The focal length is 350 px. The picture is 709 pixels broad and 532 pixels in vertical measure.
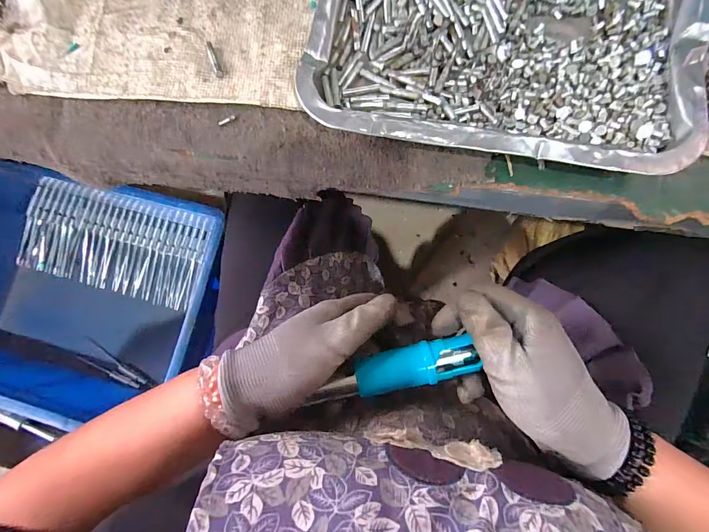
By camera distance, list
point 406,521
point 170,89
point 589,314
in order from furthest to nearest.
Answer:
point 589,314, point 170,89, point 406,521

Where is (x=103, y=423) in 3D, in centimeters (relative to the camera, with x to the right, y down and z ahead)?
(-18.3, 11.5, 25.8)

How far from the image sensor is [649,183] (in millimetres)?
240

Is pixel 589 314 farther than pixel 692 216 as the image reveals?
Yes

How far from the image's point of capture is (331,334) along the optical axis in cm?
24.4

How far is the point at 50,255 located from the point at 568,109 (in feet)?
2.395

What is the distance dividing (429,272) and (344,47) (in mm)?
623

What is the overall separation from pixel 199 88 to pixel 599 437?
1.174 feet

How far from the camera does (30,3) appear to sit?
28.0 centimetres

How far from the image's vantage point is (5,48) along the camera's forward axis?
27.7 centimetres

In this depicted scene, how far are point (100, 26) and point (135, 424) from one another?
0.306 metres

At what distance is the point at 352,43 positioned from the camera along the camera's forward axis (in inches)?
10.03

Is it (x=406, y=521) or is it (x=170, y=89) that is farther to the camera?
(x=170, y=89)

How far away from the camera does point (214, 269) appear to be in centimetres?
42.9

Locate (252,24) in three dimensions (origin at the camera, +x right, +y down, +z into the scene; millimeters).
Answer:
(-79, -185, 272)

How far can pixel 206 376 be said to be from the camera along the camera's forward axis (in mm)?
243

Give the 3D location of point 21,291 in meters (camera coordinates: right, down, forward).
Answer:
(-0.567, 0.043, 0.603)

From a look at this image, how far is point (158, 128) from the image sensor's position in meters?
0.266

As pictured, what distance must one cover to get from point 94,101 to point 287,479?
0.302 m

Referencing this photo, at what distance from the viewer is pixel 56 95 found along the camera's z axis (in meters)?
0.272

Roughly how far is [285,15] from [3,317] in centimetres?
66.7

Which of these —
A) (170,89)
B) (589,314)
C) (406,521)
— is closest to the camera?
(406,521)

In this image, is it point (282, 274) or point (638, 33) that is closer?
point (638, 33)
